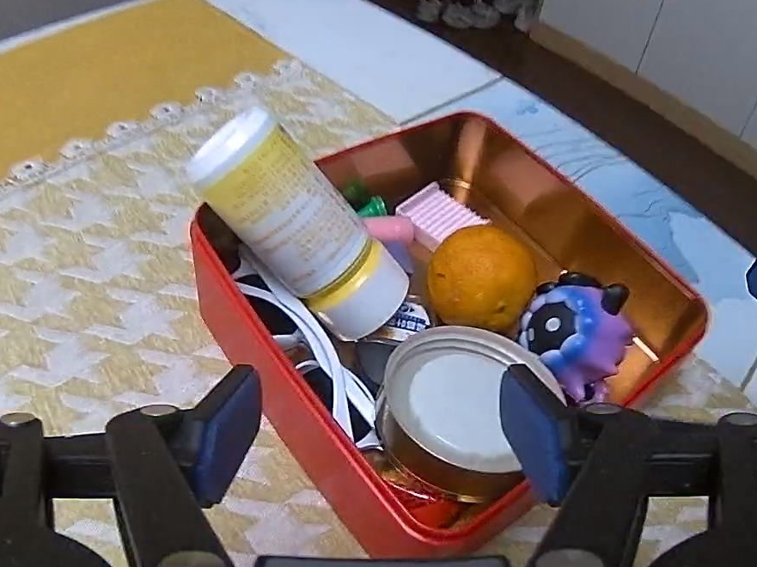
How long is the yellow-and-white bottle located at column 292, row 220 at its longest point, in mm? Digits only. 110
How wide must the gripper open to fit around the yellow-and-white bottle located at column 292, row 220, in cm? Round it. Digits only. 5
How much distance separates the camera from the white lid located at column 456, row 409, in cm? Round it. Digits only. 25
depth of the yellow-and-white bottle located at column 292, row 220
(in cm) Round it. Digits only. 26
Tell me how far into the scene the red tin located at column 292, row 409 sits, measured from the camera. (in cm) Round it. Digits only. 24
